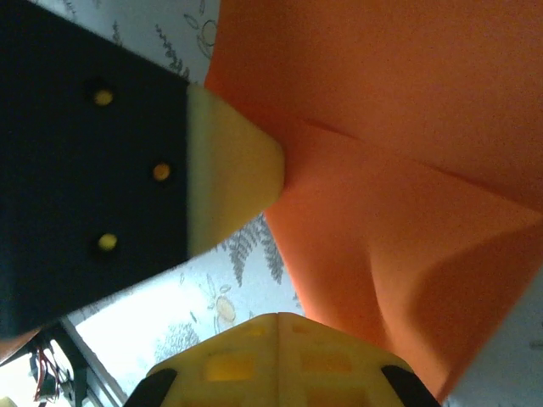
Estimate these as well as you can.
For this image, determine the depth of the spot at pixel [382, 288].
A. 4 centimetres B. 3 centimetres C. 6 centimetres D. 9 centimetres
D.
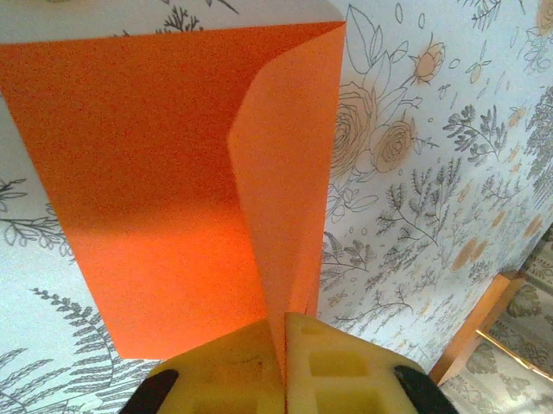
For this image, determine the depth of the spot at pixel [377, 272].
A. 39 centimetres B. 22 centimetres C. 13 centimetres
B.
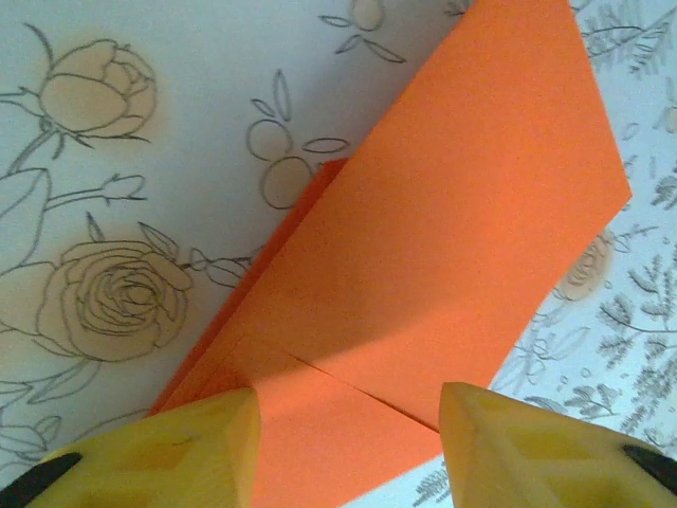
For this image, determine the depth of the spot at pixel [201, 306].
A. 9 centimetres B. 17 centimetres C. 32 centimetres D. 5 centimetres
A.
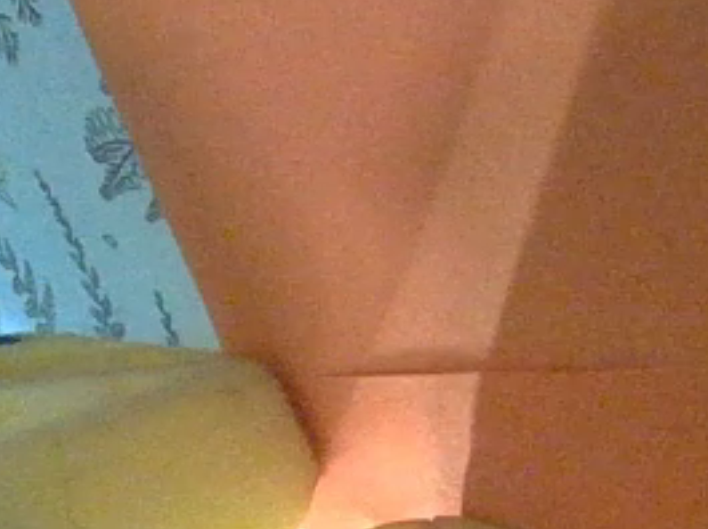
For this image, determine the depth of the spot at pixel [458, 495].
A. 9 centimetres B. 19 centimetres C. 4 centimetres D. 41 centimetres
A.
